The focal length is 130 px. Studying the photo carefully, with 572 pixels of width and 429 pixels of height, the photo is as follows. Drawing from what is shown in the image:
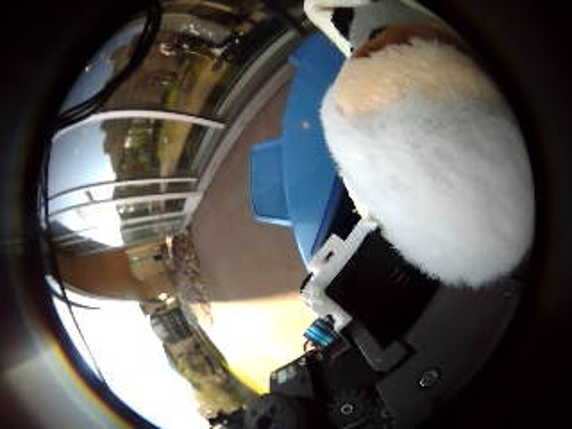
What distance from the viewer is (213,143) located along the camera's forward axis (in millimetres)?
1500

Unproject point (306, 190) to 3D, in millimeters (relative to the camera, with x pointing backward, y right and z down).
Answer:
(-271, 43, -43)

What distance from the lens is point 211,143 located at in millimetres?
1526

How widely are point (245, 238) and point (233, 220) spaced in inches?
13.36

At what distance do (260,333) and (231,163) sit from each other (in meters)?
2.976

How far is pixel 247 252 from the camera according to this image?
1746 millimetres

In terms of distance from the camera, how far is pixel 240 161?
5.215 feet

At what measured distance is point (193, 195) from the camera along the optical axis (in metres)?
2.251

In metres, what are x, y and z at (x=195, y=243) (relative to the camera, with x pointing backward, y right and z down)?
(-3.282, -2.474, 0.902)

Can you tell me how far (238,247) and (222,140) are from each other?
1.444 metres

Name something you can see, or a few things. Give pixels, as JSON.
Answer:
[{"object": "white fluffy plush toy", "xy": [429, 152]}]

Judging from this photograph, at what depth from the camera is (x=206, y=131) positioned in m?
1.415

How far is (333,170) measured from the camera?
9.15 inches

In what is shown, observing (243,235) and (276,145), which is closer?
(276,145)

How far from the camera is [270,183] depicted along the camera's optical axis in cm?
75.4

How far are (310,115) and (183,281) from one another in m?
6.447

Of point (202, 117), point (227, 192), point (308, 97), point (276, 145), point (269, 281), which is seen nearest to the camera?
point (308, 97)

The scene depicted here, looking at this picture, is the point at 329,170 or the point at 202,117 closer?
the point at 329,170
